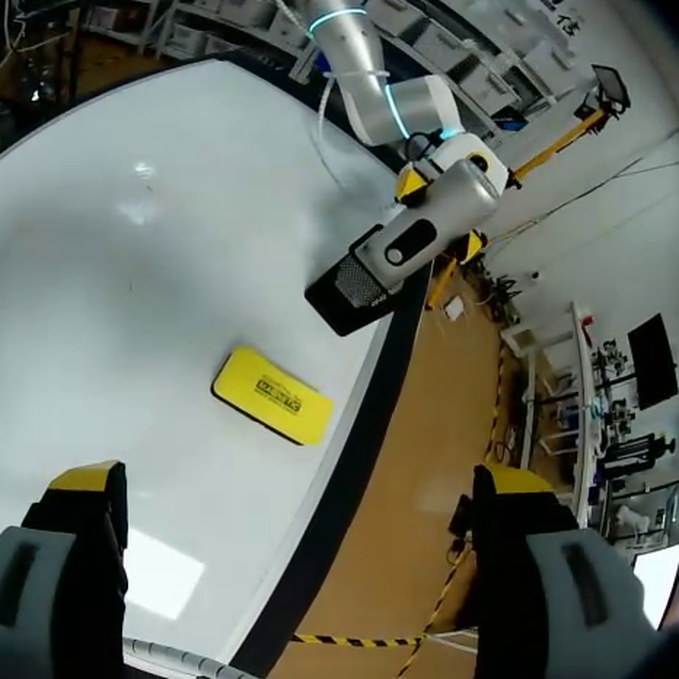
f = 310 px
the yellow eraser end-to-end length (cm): 11.1
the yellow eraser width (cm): 5.1
